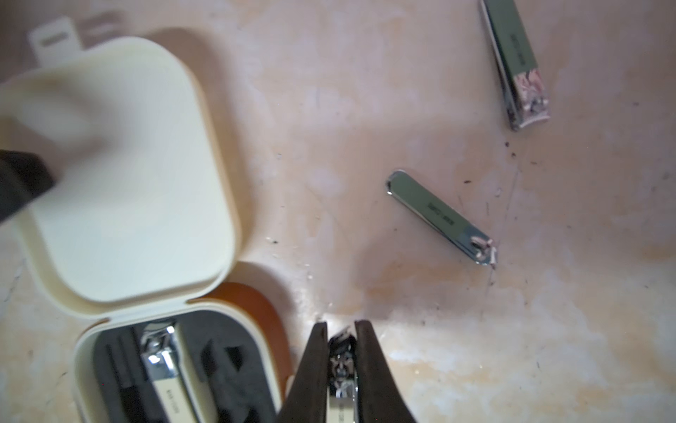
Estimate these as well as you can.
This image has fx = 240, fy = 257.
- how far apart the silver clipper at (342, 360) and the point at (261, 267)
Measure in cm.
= 6.7
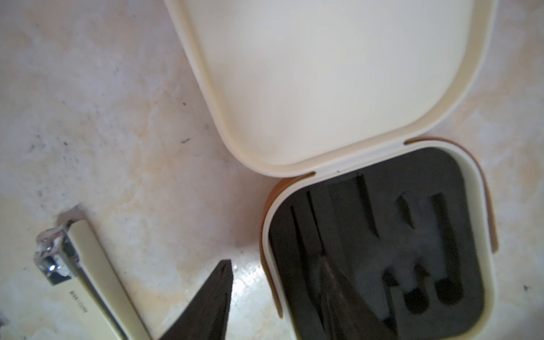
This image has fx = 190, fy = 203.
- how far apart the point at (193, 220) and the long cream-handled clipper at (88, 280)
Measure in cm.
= 5.9
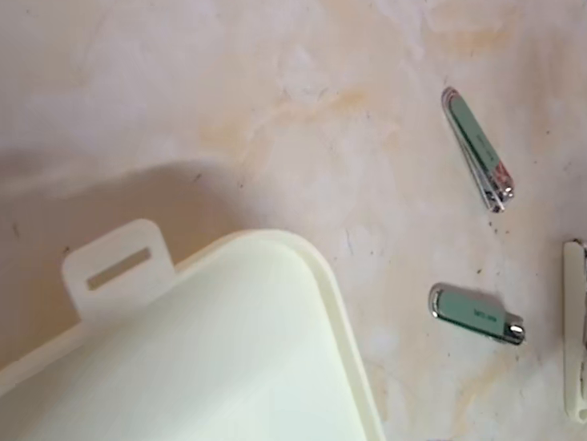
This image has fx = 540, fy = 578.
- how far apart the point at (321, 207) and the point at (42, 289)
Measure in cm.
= 8.7
